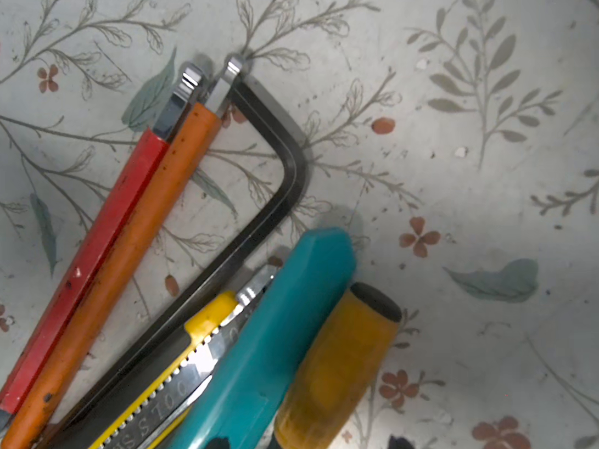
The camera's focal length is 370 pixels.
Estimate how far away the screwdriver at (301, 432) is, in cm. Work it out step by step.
Actual size ≈ 1.9 cm
Opposite edges: (276, 418), (327, 447)
Size in the image = √((327 - 276)² + (447 - 418)²) = 59 px
Distance = focal length × actual size / size in the image = 370 × 1.9 / 59 = 11.9 cm
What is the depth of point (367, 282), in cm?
13.2
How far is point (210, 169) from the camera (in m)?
0.14
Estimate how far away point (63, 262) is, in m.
0.16
